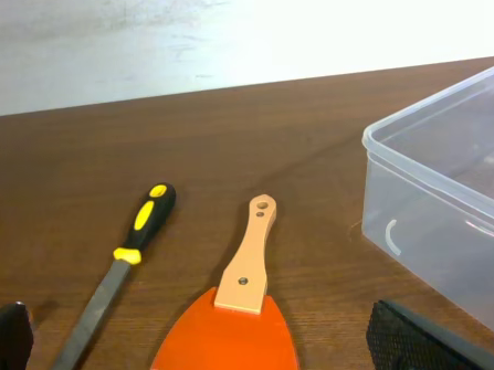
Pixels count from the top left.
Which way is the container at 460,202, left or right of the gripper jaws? right
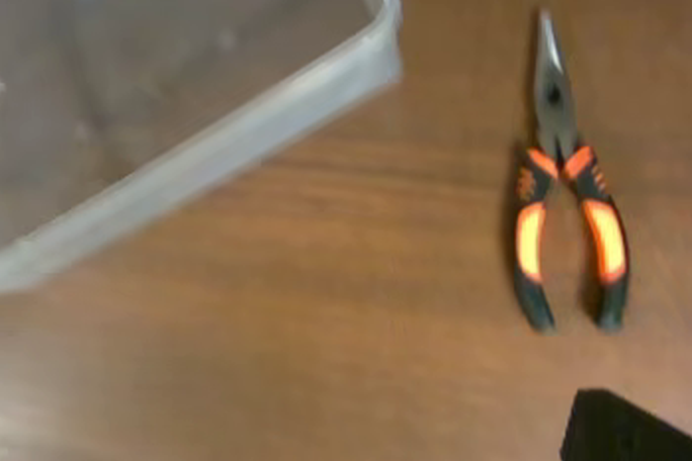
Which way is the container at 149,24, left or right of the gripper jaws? left
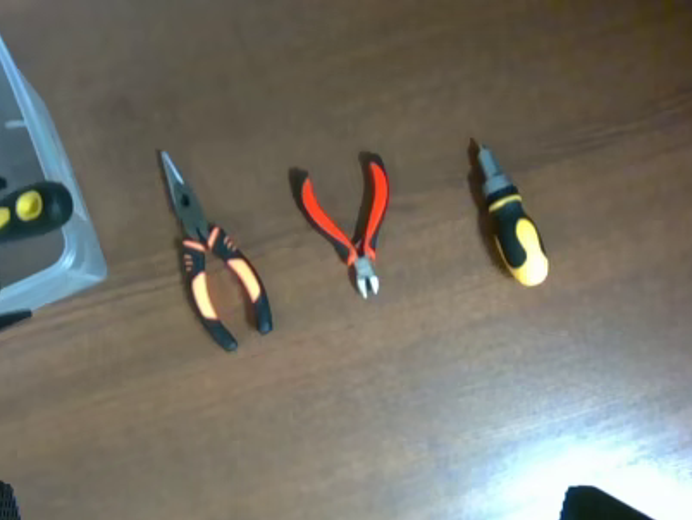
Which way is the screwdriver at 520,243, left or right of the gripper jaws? right
